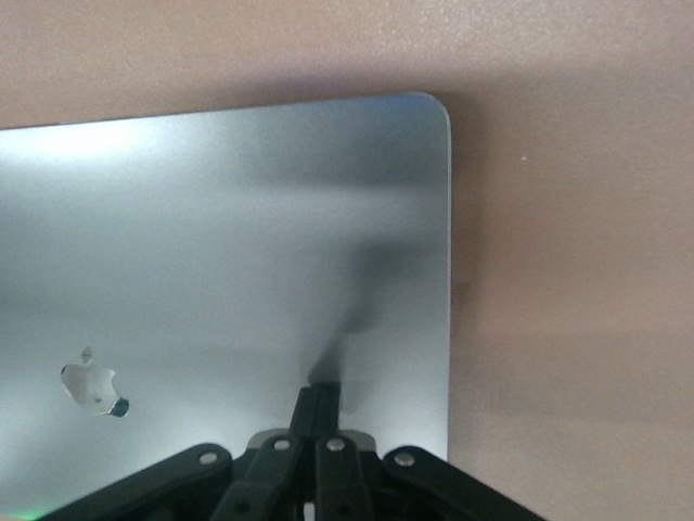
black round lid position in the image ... Not found
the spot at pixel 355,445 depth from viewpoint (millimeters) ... 118
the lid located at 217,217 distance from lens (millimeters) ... 138
